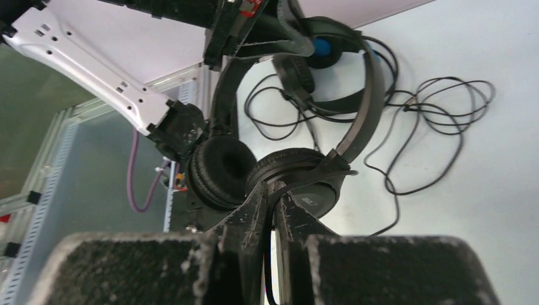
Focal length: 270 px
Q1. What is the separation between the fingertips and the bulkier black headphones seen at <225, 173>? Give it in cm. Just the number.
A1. 10.4

